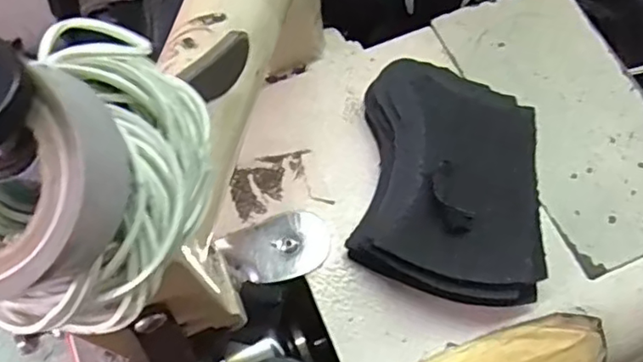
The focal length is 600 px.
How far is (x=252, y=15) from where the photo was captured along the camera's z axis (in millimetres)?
235

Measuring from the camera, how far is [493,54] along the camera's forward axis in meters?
0.358

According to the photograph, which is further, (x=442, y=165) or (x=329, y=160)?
(x=329, y=160)

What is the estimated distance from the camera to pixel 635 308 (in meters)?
0.295

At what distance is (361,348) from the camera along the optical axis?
291 millimetres

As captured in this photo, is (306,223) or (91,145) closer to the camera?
(91,145)

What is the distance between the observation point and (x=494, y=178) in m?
0.295

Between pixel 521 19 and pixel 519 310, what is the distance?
17.8cm

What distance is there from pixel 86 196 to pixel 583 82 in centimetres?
31.3

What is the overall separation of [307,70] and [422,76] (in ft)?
0.244

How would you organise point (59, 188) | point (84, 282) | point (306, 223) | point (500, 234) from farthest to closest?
1. point (306, 223)
2. point (500, 234)
3. point (84, 282)
4. point (59, 188)

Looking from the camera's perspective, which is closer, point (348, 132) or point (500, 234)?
point (500, 234)

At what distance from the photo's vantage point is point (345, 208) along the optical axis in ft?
1.047

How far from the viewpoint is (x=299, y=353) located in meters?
0.319

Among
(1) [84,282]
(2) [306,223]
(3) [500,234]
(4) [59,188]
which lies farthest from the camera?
(2) [306,223]

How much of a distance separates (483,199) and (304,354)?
0.412 feet

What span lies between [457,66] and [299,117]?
0.099m

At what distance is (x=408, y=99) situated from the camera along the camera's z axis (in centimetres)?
31.7

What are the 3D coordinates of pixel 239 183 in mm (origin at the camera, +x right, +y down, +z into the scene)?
(-45, 1, 328)

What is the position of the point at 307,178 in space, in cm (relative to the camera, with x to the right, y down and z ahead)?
(-0.7, -0.2, 32.9)

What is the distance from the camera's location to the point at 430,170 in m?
0.299

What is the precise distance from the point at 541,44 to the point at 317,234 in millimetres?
179

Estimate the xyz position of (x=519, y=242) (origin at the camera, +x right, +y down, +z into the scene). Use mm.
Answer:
(94, 29, 282)
